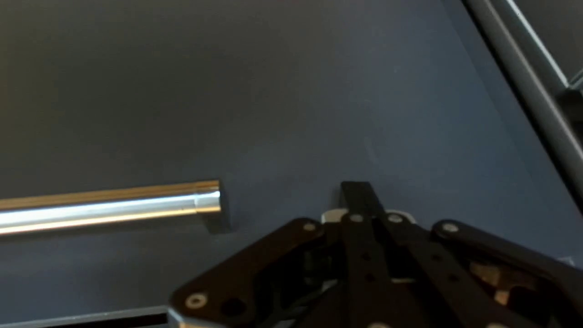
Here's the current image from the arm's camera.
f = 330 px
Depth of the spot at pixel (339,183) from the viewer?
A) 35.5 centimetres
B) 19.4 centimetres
B
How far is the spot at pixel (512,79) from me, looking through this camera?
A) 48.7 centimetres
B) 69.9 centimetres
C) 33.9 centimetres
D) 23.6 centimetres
D
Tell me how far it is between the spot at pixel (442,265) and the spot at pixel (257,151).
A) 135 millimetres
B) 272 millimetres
A
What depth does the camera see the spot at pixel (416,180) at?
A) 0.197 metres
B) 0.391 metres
A
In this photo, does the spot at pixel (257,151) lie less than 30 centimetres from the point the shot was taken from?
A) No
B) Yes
B
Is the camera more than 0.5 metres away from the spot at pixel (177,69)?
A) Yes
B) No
B
